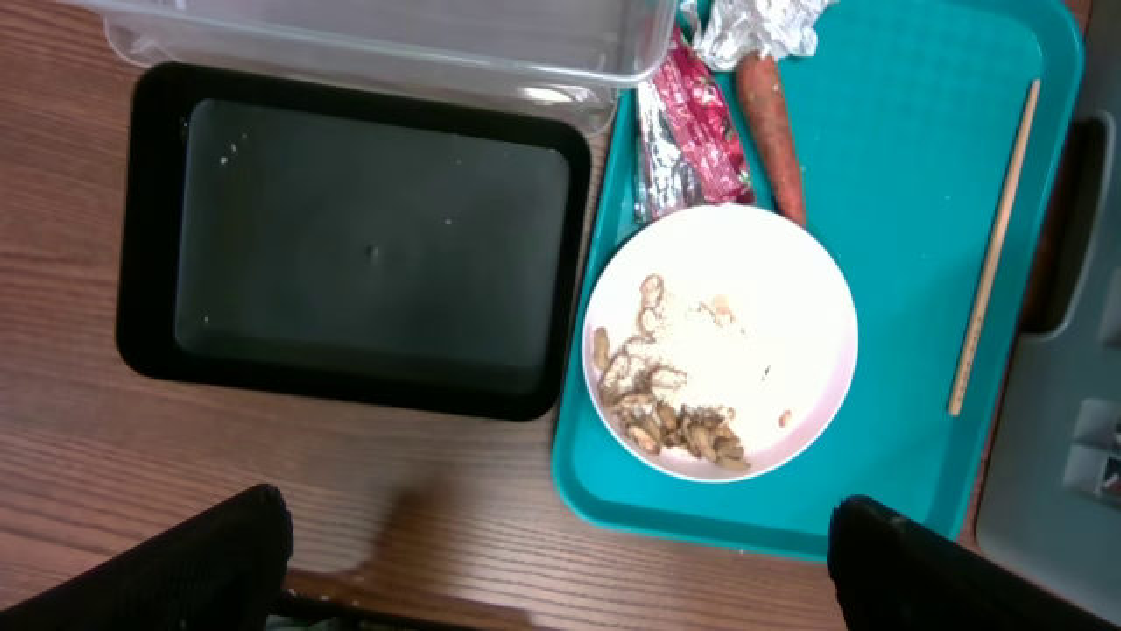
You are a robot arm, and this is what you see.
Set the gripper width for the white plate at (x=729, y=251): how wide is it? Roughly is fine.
Approx. 19 centimeters.

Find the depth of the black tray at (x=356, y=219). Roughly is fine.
Approx. 38 centimeters.

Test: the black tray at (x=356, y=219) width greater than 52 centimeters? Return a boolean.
False

